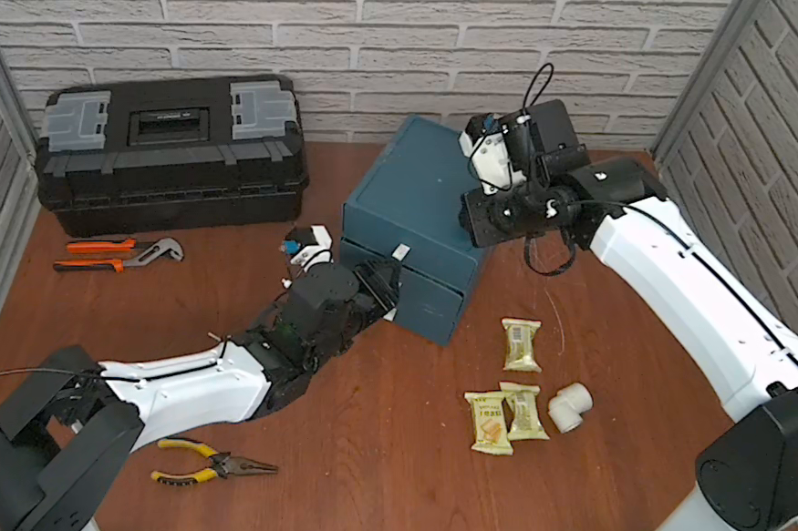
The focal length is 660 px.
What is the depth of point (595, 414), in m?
0.910
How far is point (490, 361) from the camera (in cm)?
96.9
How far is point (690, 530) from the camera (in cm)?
57.3
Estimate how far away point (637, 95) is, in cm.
117.1
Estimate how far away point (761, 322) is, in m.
0.483
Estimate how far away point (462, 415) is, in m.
0.917
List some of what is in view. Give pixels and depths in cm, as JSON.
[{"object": "black plastic toolbox", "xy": [195, 153], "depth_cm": 98.8}]
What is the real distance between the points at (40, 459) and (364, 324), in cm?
40.5
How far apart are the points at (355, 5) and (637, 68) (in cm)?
50.6
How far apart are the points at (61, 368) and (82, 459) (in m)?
0.070
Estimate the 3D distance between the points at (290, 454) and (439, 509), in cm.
20.2
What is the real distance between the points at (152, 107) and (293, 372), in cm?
55.8
